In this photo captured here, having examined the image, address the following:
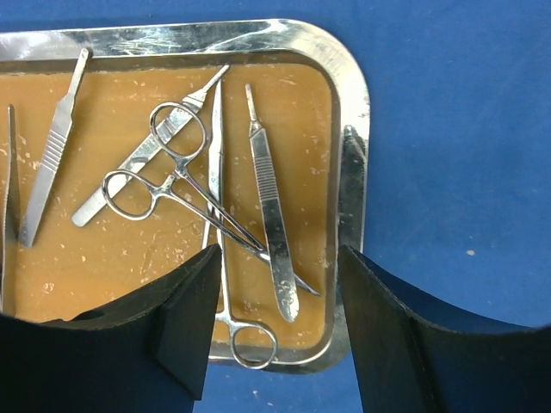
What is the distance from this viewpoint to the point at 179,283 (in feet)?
0.32

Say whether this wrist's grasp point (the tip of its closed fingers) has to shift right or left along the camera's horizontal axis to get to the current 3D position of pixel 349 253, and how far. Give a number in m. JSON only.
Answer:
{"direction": "right", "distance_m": 0.027}

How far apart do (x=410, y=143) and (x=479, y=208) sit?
48 millimetres

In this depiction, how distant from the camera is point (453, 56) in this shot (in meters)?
0.14

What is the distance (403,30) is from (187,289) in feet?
0.44

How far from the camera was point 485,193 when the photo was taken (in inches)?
6.32

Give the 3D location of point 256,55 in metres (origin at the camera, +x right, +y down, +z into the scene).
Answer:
(-0.011, -0.068, 0.146)

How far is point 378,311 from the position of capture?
89 mm

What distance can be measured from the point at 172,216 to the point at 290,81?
3.68 inches

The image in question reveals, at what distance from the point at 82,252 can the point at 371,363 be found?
7.00 inches

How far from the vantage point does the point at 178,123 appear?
0.17 m

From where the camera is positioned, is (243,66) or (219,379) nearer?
(243,66)

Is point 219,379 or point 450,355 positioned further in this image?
point 219,379

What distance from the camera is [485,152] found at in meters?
0.15

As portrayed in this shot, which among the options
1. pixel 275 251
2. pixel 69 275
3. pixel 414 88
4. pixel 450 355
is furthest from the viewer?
pixel 69 275

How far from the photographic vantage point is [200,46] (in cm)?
14.5

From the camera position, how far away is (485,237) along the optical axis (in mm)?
168

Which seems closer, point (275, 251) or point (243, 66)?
point (243, 66)

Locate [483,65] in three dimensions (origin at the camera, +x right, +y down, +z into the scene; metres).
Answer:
(0.086, -0.062, 0.142)

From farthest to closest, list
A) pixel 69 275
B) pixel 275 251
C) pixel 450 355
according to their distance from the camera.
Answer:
pixel 69 275
pixel 275 251
pixel 450 355

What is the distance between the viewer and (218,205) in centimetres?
17.4

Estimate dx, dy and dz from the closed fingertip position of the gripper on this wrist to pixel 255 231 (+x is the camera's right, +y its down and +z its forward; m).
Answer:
(-0.013, -0.008, 0.030)

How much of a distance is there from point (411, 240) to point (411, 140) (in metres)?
0.05

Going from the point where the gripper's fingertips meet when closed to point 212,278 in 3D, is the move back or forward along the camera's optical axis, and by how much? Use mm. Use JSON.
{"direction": "back", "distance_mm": 20}

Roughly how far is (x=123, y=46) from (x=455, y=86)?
14.7 cm

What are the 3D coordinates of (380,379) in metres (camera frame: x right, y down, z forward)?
(0.025, 0.043, 0.087)

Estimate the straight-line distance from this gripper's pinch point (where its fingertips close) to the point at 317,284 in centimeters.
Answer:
4.7
